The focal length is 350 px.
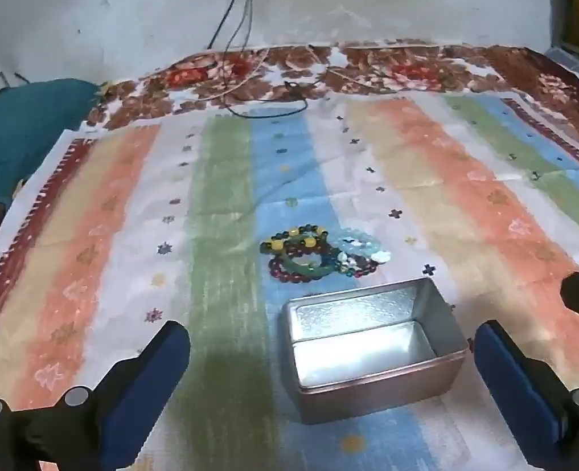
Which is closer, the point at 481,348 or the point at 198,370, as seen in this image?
the point at 481,348

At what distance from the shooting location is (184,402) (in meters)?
0.292

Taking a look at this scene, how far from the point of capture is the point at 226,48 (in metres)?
0.992

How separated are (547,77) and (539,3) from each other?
1.216 feet

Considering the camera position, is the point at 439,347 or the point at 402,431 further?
the point at 439,347

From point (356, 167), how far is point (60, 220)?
0.542 m

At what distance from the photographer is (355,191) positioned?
1.732 ft

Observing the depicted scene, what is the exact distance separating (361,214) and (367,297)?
197 millimetres

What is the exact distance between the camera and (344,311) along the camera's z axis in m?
0.321

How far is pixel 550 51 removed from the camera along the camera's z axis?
972 millimetres

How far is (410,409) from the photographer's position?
0.269m

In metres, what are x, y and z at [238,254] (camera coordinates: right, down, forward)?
(-0.066, 0.025, 0.449)

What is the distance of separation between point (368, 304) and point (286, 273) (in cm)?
12.8

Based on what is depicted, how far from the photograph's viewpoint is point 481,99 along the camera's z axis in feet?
2.692

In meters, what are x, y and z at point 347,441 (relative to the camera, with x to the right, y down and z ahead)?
(0.044, 0.173, 0.254)

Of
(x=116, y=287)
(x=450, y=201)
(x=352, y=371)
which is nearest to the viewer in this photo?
(x=352, y=371)

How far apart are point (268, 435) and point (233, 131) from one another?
0.615m

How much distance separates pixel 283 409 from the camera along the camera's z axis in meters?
0.285

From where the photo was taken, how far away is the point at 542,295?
342 mm

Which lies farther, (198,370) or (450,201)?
(450,201)

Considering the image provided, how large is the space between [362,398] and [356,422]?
36 millimetres

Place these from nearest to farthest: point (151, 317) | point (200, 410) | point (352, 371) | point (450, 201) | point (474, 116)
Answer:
1. point (200, 410)
2. point (352, 371)
3. point (151, 317)
4. point (450, 201)
5. point (474, 116)

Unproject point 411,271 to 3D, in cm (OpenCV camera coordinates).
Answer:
(14.5, 4.4, 39.9)
